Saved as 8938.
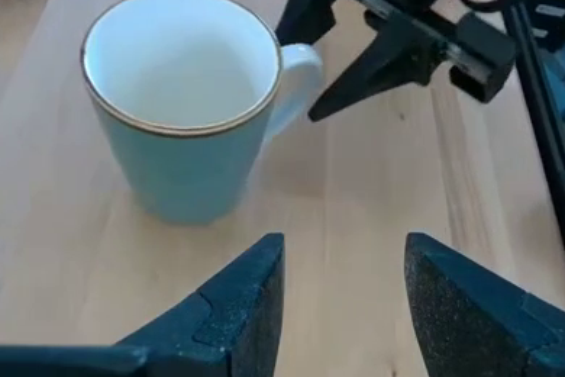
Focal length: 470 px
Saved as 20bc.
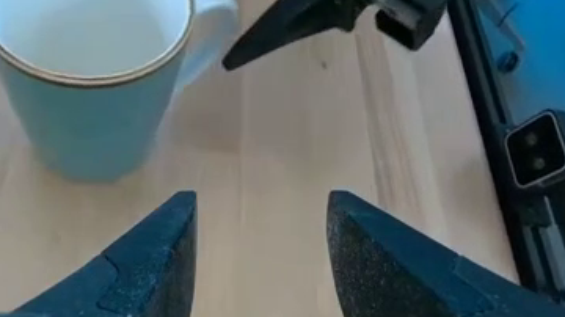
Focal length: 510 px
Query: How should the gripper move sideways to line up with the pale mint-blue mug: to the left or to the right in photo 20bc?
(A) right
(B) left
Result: B
